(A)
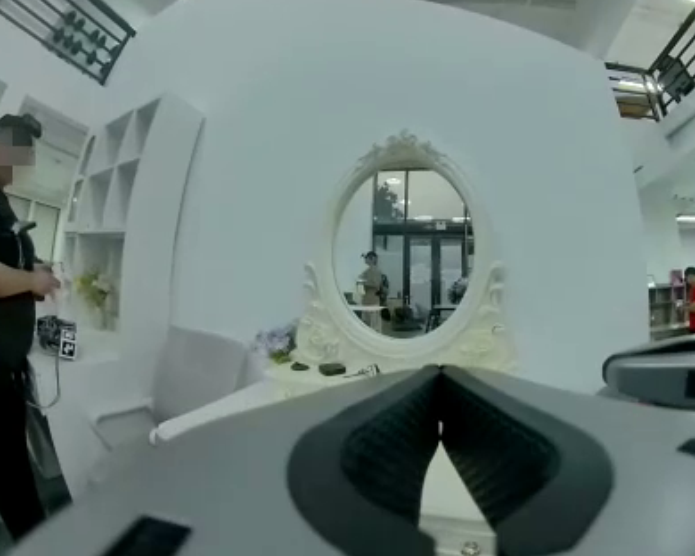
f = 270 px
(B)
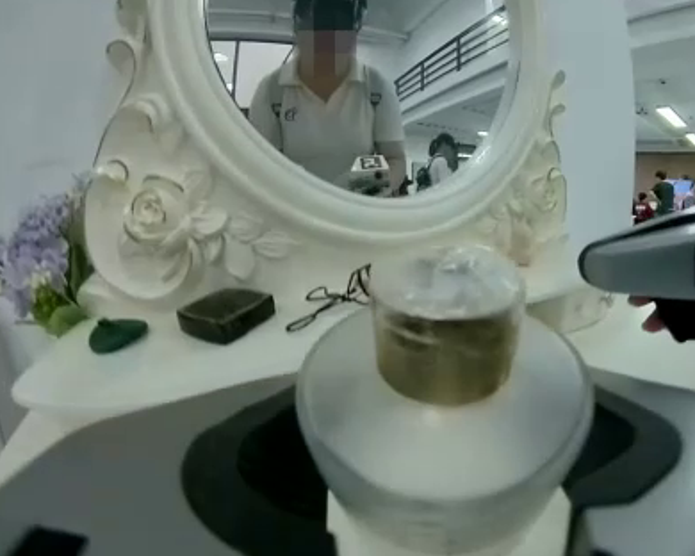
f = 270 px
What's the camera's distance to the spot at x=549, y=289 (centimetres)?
25 cm

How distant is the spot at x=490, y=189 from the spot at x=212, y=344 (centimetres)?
35 cm

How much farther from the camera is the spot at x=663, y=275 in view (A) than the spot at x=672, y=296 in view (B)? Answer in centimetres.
189 cm

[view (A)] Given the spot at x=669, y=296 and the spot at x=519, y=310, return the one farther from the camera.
The spot at x=669, y=296

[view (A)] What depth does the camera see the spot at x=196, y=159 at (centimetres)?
121 cm

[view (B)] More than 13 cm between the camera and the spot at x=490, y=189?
Yes

